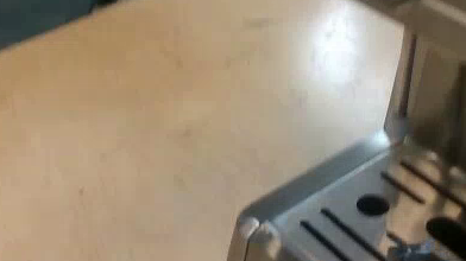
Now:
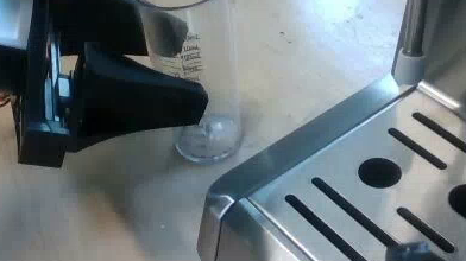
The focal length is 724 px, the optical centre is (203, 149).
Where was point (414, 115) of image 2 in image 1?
[401, 163]
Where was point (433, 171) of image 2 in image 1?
[415, 206]
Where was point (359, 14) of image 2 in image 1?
[357, 80]
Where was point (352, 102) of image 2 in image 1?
[351, 150]
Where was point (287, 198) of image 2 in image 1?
[301, 223]
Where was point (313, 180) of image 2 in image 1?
[322, 210]
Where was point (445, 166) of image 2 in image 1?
[424, 203]
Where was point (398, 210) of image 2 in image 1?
[389, 235]
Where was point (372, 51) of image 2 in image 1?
[368, 110]
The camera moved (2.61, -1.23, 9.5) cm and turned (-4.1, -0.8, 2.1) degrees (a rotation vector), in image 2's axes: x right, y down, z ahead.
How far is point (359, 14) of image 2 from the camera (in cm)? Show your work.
Same point in image 1: (357, 80)
Lens distortion: small
Corrected for the turn = (357, 80) rotated by (4.1, 0.8, -2.1) degrees = (366, 21)
Parallax in x = 366 - 359 = 7 px, too small to triangulate
Depth by eye ≈ 50.9 cm
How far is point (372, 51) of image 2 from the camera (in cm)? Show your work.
Same point in image 1: (368, 110)
Lens distortion: small
Corrected for the turn = (368, 110) rotated by (4.1, 0.8, -2.1) degrees = (377, 51)
Parallax in x = 377 - 372 = 5 px, too small to triangulate
Depth by eye ≈ 47.9 cm
